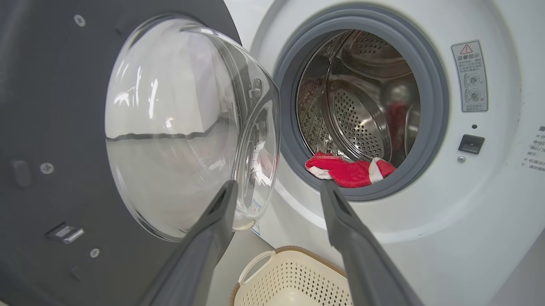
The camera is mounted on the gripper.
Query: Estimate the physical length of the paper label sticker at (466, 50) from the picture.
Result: About 7.9 cm, I think.
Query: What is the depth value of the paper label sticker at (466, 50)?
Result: The camera is 22.1 cm from the paper label sticker at (466, 50).
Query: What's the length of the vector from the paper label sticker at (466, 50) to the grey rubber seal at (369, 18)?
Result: 12.3 cm or so.
